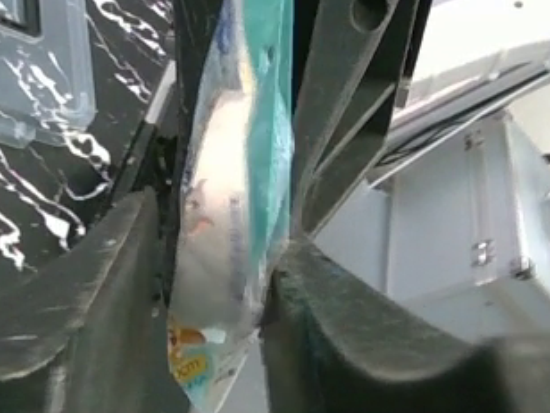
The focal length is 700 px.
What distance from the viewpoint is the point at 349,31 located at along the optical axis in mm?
157

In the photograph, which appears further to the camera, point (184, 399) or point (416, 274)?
point (416, 274)

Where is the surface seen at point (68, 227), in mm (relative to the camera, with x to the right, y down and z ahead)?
(-142, 15, 478)

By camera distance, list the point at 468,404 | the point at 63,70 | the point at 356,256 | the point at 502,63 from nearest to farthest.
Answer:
the point at 468,404 → the point at 502,63 → the point at 63,70 → the point at 356,256

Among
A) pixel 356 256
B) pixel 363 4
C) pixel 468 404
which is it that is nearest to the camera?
pixel 468 404

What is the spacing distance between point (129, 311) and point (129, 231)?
0.024 meters

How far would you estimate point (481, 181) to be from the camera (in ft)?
2.605

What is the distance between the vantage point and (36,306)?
0.287 feet

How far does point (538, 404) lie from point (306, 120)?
0.131m

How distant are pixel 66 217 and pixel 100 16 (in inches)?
8.09

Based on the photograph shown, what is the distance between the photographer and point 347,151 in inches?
8.12

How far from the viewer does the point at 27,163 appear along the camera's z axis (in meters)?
0.468

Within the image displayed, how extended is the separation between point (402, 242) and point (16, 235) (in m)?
0.492

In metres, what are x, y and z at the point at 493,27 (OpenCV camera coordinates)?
(0.148, -0.121, 0.478)

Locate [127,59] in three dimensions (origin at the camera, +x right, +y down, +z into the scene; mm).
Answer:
(-129, -128, 598)

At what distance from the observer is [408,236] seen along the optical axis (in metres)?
0.822

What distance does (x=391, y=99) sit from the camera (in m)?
0.203

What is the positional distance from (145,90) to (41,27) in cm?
10.9

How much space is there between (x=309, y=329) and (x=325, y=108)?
0.085m

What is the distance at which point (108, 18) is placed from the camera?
59.6cm

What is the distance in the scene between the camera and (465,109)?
78.1 centimetres

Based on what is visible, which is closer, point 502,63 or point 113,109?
point 502,63

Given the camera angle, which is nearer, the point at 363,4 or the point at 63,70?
the point at 363,4
